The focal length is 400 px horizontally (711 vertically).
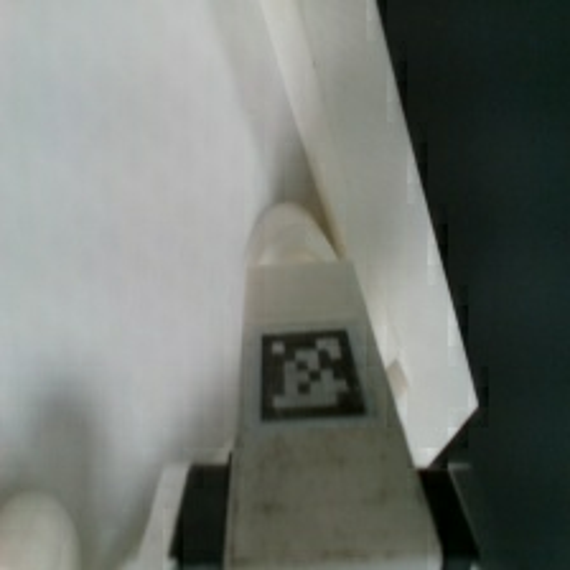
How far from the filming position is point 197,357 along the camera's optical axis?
0.151 metres

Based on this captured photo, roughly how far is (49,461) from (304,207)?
10.8 cm

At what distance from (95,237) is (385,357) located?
102mm

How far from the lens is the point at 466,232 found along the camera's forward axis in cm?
16.0

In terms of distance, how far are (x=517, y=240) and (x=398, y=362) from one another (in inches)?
2.68

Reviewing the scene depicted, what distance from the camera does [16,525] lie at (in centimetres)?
14.3

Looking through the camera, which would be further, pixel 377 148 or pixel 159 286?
pixel 159 286

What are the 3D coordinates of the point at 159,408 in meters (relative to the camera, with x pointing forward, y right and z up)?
(0.152, -0.049, -0.027)

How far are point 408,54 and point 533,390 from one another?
3.98 inches

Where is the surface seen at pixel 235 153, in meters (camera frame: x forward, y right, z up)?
(0.142, -0.019, 0.025)

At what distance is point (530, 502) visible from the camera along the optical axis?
186 mm

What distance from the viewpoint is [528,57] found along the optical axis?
0.152 m

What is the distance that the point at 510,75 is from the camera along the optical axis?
0.500ft

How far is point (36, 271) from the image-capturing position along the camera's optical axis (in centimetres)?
13.8

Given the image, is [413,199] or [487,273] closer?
[413,199]

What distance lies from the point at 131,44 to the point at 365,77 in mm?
76

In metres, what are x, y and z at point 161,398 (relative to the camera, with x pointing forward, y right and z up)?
(0.151, -0.048, -0.025)

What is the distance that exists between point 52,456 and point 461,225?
16.3 centimetres

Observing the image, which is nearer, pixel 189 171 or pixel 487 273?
pixel 189 171

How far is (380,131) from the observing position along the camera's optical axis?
122 millimetres

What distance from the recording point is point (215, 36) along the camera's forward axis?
13.5 centimetres
